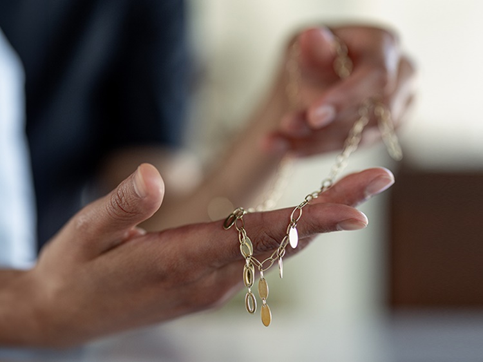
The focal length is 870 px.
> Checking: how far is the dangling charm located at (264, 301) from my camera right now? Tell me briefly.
Estimated at 0.411 m.
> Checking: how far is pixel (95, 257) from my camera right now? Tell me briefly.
Estimated at 0.420 m.
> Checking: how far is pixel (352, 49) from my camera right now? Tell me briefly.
Estimated at 0.584 m.
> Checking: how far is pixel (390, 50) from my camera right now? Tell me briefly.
Estimated at 0.572 m.
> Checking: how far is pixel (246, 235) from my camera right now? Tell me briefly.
Estimated at 0.396 m.
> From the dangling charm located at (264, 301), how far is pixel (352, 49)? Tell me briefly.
It comes to 0.235 m.
